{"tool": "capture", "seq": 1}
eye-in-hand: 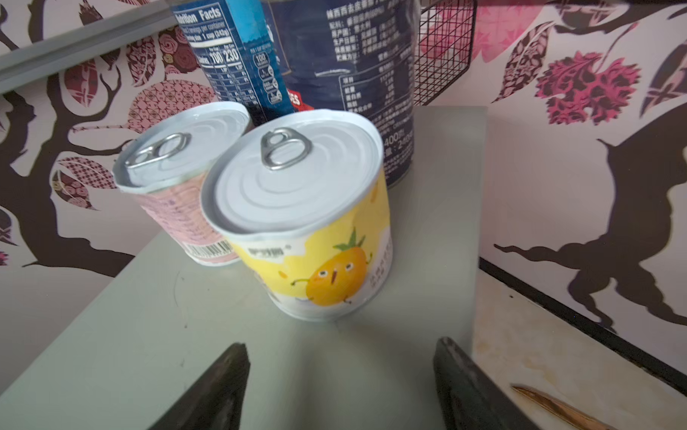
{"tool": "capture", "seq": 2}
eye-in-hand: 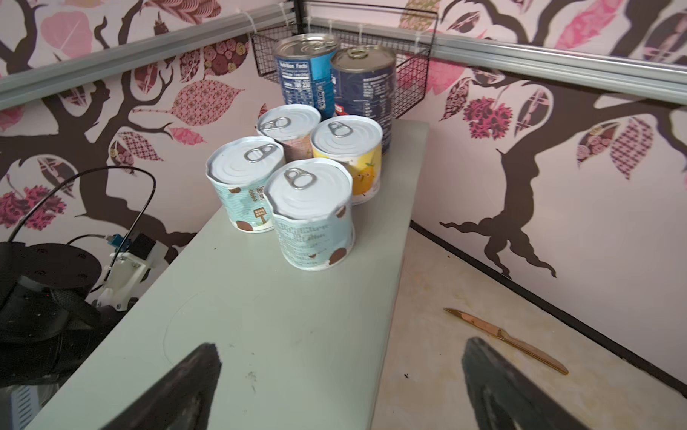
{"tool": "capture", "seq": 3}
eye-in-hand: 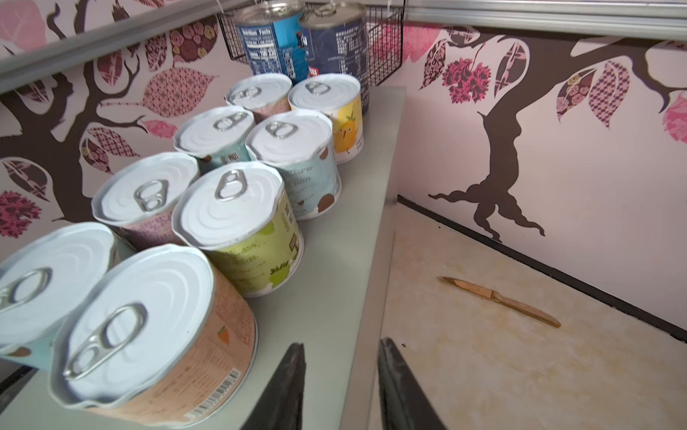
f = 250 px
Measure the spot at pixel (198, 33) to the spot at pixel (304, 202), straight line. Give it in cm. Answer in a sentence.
The spot at pixel (198, 33) and the spot at pixel (304, 202) are 55.0 cm apart.
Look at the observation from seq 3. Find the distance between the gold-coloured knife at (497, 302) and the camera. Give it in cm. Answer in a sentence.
From the lens, the gold-coloured knife at (497, 302) is about 51.3 cm away.
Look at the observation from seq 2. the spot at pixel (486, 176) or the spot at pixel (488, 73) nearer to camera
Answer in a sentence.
Comparing the spot at pixel (486, 176) and the spot at pixel (488, 73), the smaller distance from the camera belongs to the spot at pixel (488, 73).
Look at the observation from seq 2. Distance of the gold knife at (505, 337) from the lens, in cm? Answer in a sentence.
The picture puts the gold knife at (505, 337) at a depth of 51.1 cm.
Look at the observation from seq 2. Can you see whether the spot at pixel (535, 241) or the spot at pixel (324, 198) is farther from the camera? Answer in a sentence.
In terms of distance to the camera, between the spot at pixel (535, 241) and the spot at pixel (324, 198) the larger belongs to the spot at pixel (535, 241).
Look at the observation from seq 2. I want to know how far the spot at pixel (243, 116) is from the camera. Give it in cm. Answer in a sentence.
From the lens, the spot at pixel (243, 116) is about 65.1 cm away.
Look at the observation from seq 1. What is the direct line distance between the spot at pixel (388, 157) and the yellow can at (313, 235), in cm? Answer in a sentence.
Measured point to point, the spot at pixel (388, 157) and the yellow can at (313, 235) are 8.9 cm apart.
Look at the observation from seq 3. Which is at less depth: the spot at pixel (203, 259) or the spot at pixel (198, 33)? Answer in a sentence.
Between the spot at pixel (203, 259) and the spot at pixel (198, 33), the one closer to the camera is the spot at pixel (203, 259).
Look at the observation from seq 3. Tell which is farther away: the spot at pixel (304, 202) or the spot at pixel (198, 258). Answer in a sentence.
Of the spot at pixel (304, 202) and the spot at pixel (198, 258), the more distant from the viewpoint is the spot at pixel (304, 202).
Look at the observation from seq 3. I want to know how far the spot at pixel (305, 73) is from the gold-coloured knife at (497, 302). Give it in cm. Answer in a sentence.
The distance separating the spot at pixel (305, 73) and the gold-coloured knife at (497, 302) is roughly 52.4 cm.
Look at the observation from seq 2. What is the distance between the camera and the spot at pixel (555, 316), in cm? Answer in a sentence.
The camera sees the spot at pixel (555, 316) at a depth of 54.4 cm.
